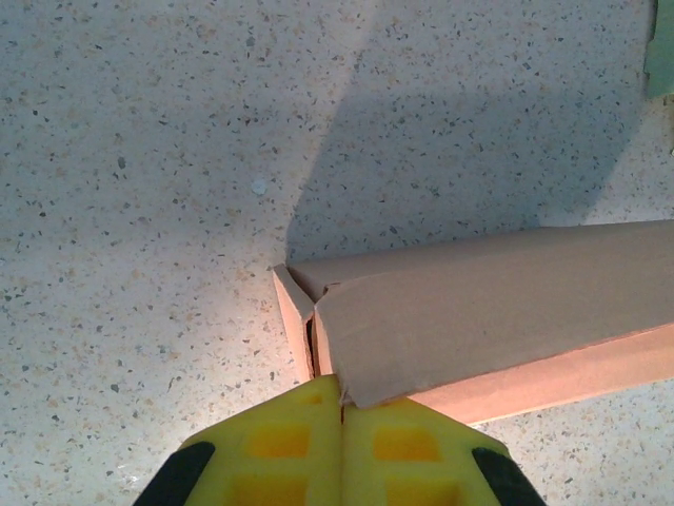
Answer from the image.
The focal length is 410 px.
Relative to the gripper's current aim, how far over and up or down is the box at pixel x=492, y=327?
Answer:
Right: 3.1cm / up: 2.0cm
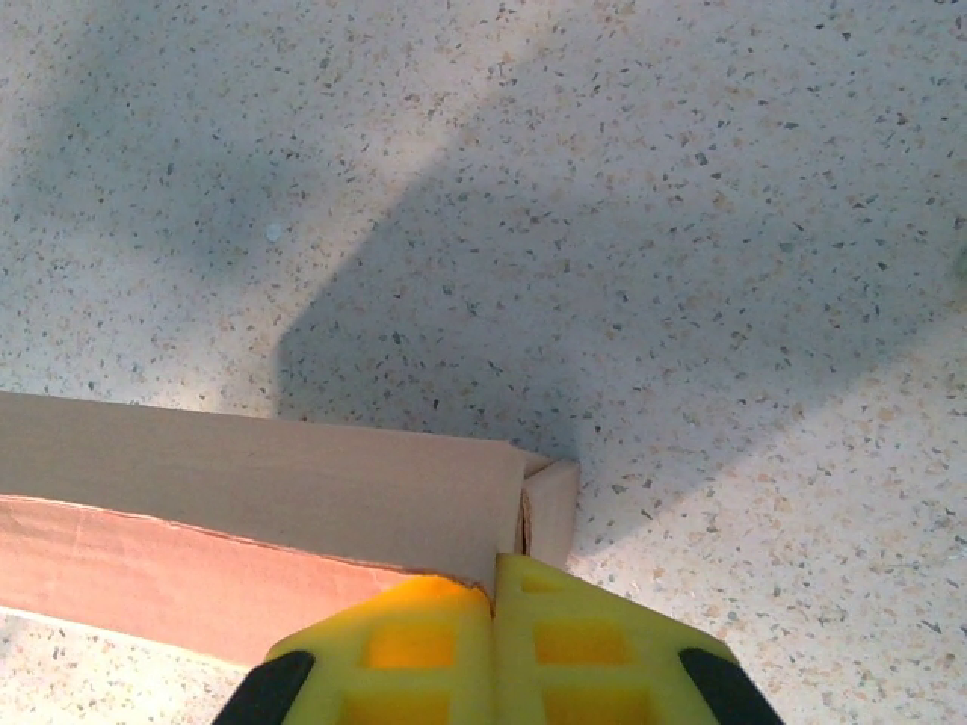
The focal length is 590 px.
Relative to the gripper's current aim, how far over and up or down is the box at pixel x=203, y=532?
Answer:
Left: 4.7cm / up: 0.6cm
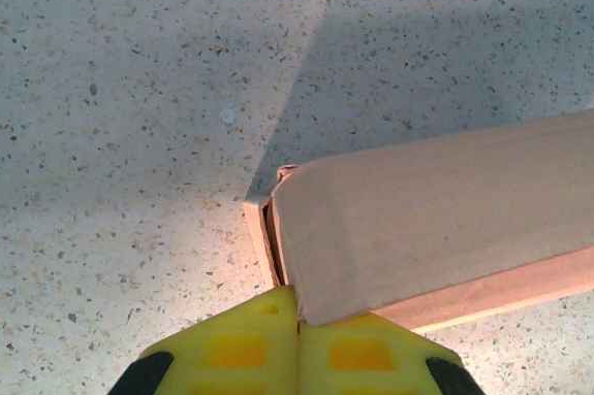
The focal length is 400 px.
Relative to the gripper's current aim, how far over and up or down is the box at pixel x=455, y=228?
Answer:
Right: 3.6cm / up: 1.8cm
